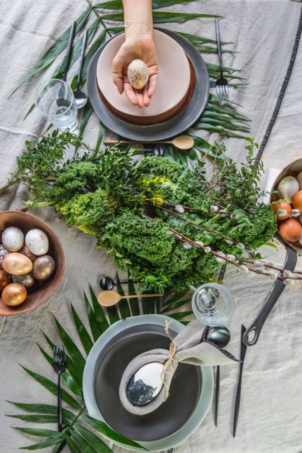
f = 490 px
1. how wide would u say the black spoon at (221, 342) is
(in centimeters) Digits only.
4.0
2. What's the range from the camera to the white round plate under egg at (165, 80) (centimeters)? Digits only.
100.8
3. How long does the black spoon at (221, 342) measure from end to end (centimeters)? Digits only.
20.0
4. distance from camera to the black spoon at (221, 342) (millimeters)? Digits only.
976
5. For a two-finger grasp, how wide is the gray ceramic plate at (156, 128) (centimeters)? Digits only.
24.4
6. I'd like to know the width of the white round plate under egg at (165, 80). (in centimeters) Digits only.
19.0
